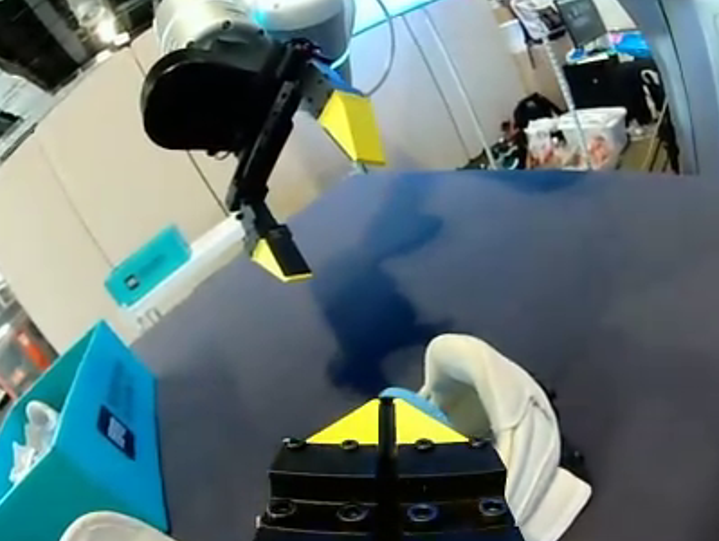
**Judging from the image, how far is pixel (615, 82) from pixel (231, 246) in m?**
2.41

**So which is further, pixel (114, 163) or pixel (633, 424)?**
pixel (114, 163)

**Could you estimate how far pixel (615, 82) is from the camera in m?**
1.78

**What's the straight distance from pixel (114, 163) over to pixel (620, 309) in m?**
2.28

